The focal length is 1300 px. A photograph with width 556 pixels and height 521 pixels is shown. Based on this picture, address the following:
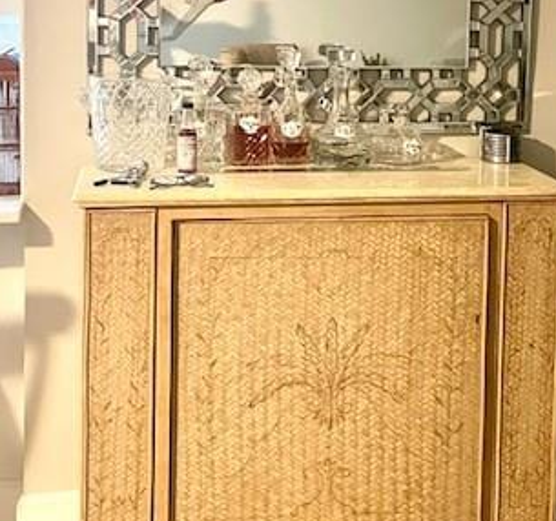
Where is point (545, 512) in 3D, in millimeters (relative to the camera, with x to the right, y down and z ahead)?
(654, 616, 3182)

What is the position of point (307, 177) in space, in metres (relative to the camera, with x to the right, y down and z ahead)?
(0.07, -0.20, 3.13)

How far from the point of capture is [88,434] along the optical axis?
3.01 m

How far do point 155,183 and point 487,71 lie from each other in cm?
102

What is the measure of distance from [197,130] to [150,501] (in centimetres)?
90

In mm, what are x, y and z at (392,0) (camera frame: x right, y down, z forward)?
(303, -687, 3410)

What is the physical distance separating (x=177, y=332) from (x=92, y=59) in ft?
2.58

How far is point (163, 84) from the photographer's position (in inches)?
131

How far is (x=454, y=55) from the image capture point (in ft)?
11.4

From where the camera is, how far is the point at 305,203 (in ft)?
9.67

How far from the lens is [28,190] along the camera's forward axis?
3.42m

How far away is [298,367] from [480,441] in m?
0.48

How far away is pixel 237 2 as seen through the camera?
336cm

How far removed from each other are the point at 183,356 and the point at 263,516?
0.43 metres

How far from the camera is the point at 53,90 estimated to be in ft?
11.0

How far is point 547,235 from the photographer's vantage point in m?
3.06

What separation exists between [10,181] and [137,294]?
2.34 ft

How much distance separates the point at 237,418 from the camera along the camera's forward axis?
3047 millimetres
